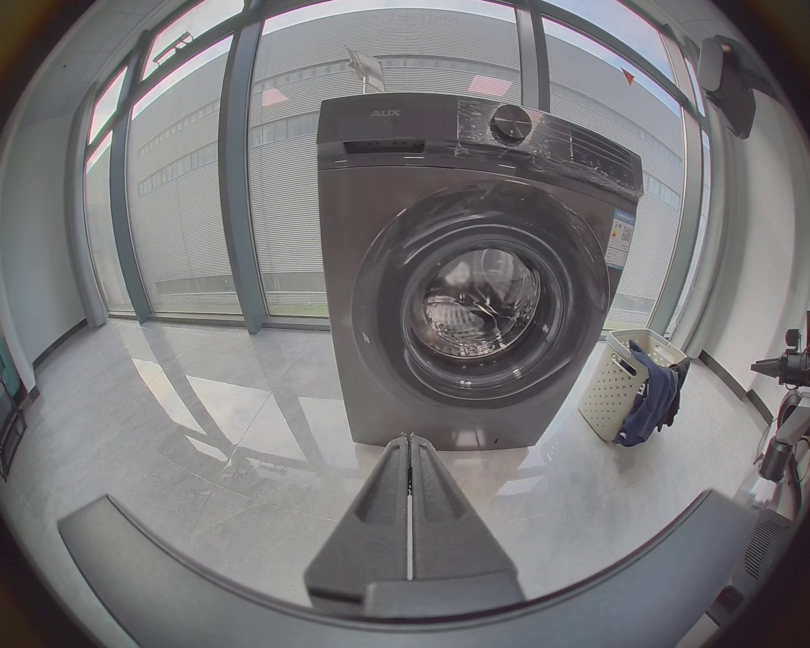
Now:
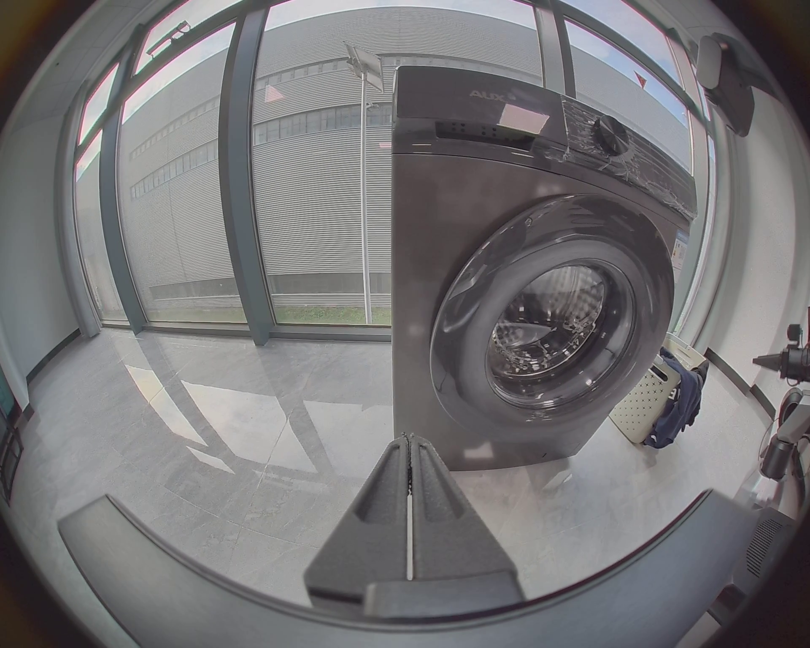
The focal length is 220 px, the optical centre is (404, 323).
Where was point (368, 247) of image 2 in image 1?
hidden
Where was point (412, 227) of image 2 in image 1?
[336, 225]
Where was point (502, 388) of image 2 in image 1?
[435, 367]
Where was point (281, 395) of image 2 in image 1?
[268, 376]
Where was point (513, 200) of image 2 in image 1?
[414, 197]
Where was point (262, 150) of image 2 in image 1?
[257, 156]
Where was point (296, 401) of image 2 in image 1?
[280, 381]
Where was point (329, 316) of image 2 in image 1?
[317, 308]
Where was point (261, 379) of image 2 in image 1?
[251, 363]
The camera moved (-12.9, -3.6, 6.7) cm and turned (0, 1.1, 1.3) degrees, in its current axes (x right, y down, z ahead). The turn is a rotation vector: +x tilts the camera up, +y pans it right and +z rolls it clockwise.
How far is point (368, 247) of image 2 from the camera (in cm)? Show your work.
In image 1: hidden, so can't triangulate
Estimated depth: about 98.8 cm
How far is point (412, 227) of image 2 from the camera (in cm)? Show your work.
In image 1: (336, 225)
Lens distortion: too large to triangulate
Estimated depth: about 25.9 cm
